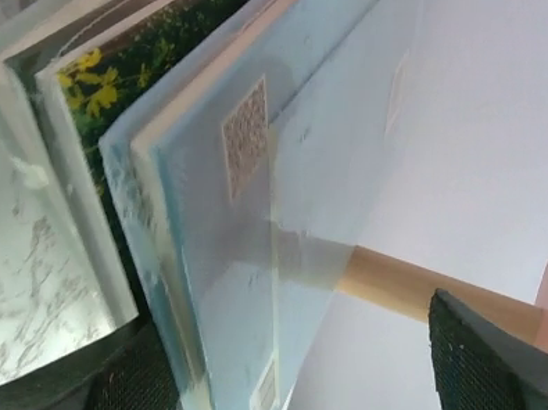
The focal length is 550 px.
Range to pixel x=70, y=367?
Pixel x=70, y=367 sits 0.095 m from the camera.
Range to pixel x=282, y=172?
Pixel x=282, y=172 sits 0.143 m from the camera.
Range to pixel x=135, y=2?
Pixel x=135, y=2 sits 0.113 m from the camera.
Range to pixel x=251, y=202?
Pixel x=251, y=202 sits 0.128 m from the camera.
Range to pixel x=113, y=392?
Pixel x=113, y=392 sits 0.095 m from the camera.
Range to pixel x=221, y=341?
Pixel x=221, y=341 sits 0.130 m from the camera.
